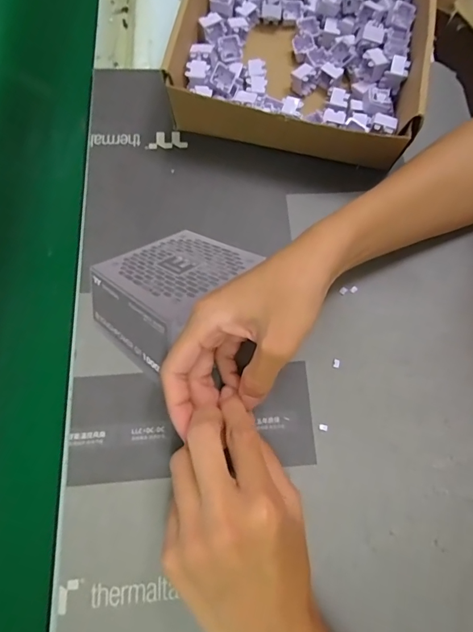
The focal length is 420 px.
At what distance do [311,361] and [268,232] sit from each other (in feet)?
0.366

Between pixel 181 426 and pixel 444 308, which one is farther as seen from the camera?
pixel 444 308

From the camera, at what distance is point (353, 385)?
31.7 centimetres

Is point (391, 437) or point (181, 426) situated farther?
point (391, 437)

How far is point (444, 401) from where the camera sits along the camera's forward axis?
0.310m

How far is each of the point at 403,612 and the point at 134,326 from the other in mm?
259

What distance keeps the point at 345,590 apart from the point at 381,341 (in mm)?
164

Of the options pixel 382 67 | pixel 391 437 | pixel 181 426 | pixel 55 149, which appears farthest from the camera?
pixel 55 149

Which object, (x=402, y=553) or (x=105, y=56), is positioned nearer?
(x=402, y=553)

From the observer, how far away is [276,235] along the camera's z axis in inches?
13.70

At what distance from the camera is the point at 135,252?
343 mm

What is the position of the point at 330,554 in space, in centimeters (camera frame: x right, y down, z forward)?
(6.2, 15.2, 29.2)

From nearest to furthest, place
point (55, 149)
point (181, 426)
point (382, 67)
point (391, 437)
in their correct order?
point (181, 426) < point (391, 437) < point (382, 67) < point (55, 149)

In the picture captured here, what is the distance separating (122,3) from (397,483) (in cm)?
51.4

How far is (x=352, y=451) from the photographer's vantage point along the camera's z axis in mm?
304

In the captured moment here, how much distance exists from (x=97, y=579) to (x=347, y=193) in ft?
1.094

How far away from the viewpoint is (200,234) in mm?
346

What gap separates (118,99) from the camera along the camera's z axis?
0.379 metres

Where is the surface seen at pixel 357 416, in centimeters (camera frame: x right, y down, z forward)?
(8.8, 7.0, 31.1)

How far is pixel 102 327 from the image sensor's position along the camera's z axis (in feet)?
1.077

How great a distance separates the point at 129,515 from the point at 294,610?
119 millimetres

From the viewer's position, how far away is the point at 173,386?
0.275 meters

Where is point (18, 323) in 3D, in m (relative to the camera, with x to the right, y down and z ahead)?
(-0.188, 0.004, 0.378)
